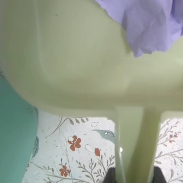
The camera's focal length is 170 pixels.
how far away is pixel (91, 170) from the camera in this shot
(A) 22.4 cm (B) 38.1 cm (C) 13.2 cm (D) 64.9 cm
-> A
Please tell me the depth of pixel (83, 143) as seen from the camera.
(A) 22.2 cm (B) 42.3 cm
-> A
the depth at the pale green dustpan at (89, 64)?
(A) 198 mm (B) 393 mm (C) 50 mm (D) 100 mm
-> D
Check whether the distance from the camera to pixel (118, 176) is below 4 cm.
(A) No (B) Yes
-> A
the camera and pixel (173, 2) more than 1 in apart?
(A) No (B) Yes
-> B
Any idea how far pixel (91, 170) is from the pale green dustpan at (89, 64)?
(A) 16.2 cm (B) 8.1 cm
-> A
